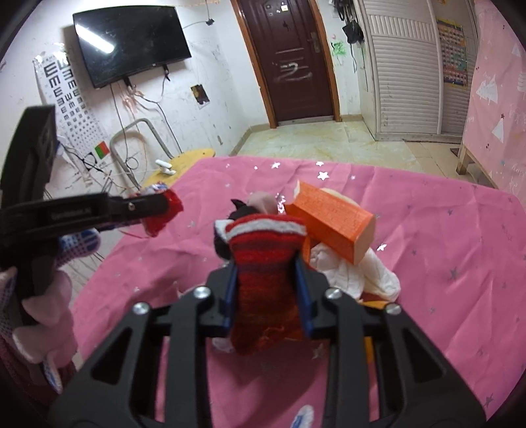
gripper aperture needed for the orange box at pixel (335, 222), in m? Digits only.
0.037

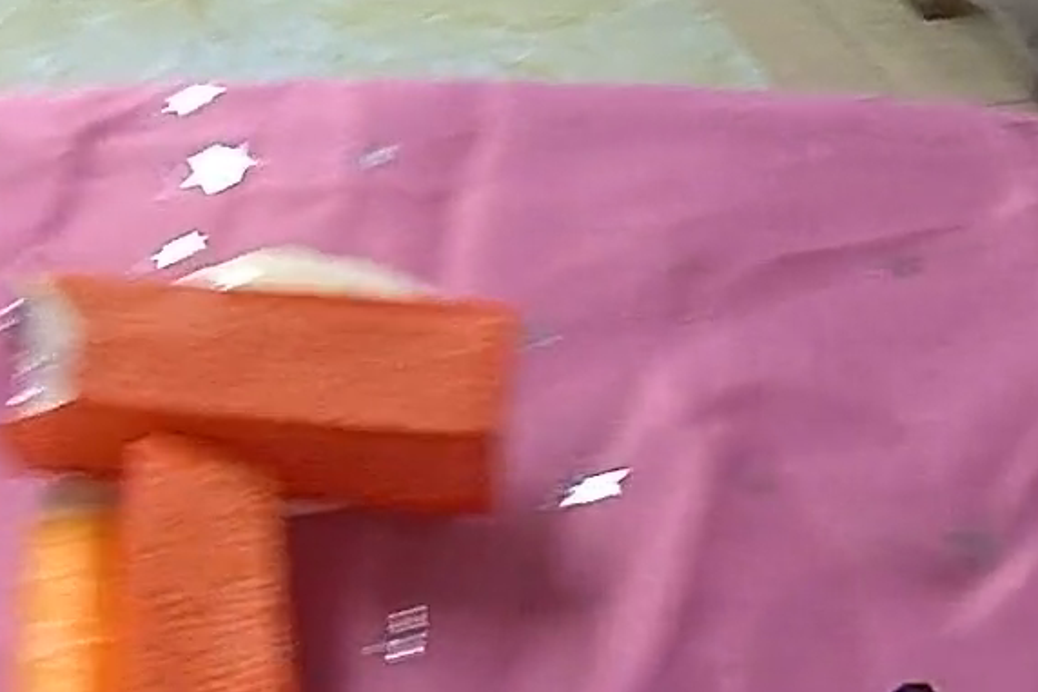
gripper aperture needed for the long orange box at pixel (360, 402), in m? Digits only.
0.029

